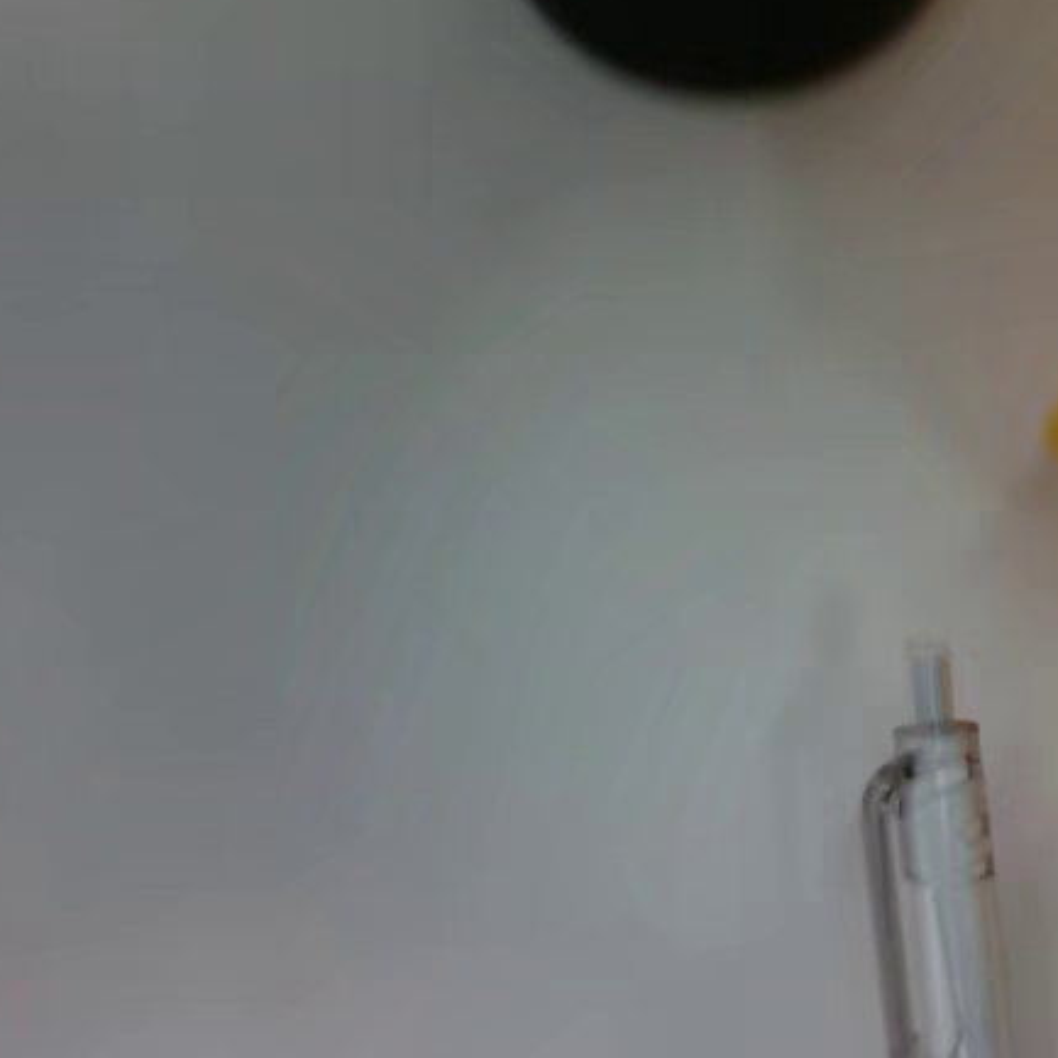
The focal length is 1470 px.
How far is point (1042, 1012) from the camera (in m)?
0.204
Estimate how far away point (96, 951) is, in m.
0.213
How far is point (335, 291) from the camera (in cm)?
24.1
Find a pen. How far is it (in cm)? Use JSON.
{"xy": [927, 824], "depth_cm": 19.7}
